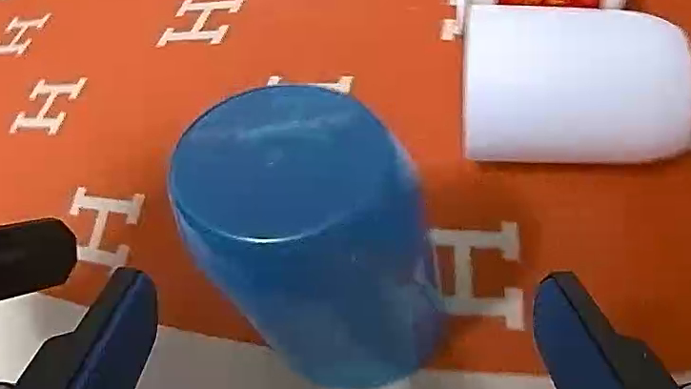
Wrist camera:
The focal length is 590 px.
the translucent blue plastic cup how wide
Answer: Approximately 5.8 centimeters.
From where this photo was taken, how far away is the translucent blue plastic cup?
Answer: Approximately 13.4 centimeters.
